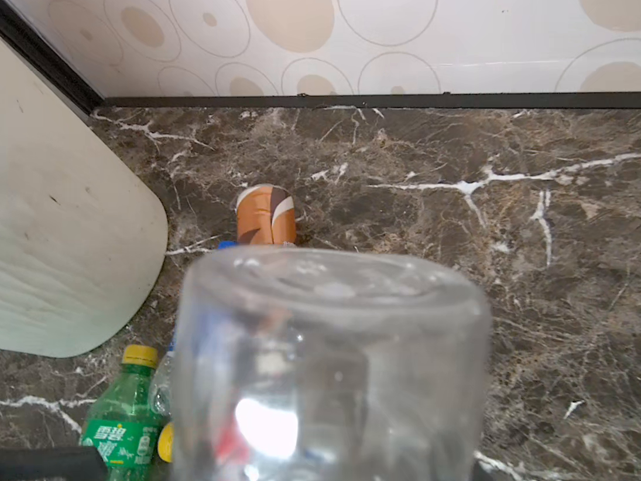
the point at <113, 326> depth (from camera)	435 mm
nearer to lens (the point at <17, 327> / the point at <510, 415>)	The point at <510, 415>
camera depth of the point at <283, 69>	517 mm
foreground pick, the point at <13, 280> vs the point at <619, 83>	The point at <13, 280>
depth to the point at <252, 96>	575 mm
